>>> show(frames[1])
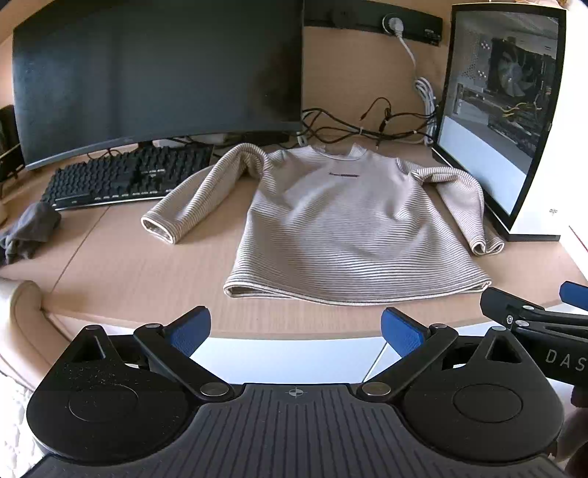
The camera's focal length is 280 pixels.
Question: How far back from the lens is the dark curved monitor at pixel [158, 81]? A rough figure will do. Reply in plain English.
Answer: 408 mm, roughly.

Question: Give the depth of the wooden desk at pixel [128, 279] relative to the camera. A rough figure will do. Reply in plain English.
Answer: 320 mm, roughly.

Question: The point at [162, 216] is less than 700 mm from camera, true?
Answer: Yes.

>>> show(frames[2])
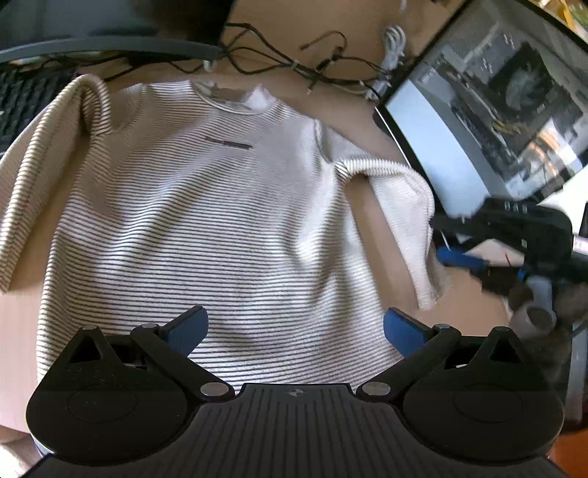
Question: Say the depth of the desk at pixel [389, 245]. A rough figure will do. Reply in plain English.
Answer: Looks like 341 mm.

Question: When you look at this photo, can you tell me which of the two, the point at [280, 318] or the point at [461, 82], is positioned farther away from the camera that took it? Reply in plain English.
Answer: Looks like the point at [461, 82].

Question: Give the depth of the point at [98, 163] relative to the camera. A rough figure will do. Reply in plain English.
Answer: The camera is 208 mm from the point at [98, 163].

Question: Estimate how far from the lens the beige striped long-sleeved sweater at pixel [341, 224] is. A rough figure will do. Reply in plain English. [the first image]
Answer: Maybe 397 mm.

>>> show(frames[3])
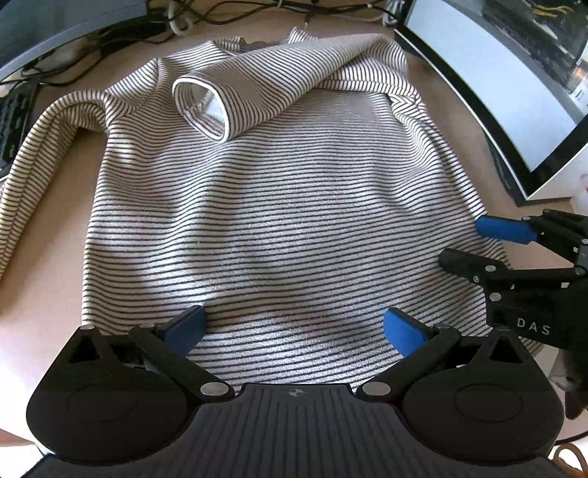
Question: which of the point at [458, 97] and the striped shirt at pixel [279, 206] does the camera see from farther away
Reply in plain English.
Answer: The point at [458, 97] is further.

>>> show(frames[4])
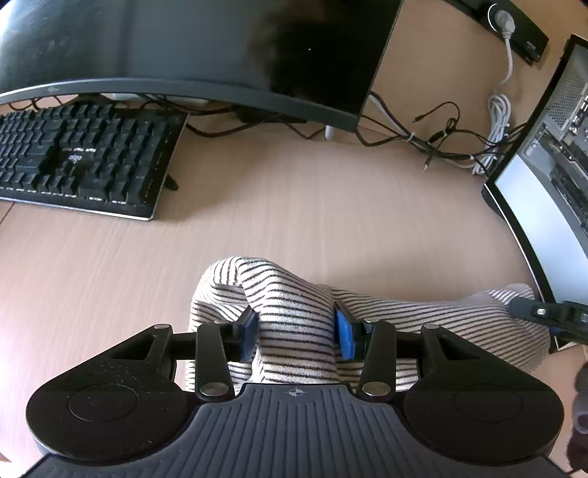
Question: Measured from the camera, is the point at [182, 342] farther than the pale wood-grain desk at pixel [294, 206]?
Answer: No.

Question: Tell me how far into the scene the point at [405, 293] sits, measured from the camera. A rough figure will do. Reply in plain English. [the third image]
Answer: The depth is 171 mm.

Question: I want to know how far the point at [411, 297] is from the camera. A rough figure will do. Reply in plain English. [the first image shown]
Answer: It's 294 mm away.

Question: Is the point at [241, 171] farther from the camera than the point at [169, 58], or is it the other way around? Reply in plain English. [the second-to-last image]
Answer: My answer is the point at [169, 58].

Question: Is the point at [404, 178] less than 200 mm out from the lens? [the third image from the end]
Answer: No.

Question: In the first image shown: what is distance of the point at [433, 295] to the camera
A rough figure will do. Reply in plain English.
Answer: Roughly 294 mm from the viewpoint.

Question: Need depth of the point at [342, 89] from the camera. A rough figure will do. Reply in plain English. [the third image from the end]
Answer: Estimated at 510 mm.

